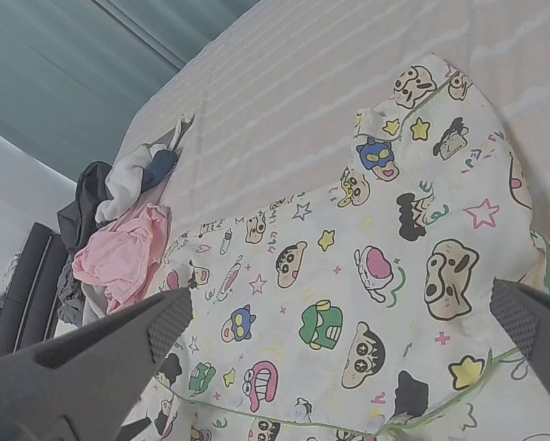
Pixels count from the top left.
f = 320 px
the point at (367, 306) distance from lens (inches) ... 10.7
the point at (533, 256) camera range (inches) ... 6.0
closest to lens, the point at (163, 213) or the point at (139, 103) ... point at (163, 213)
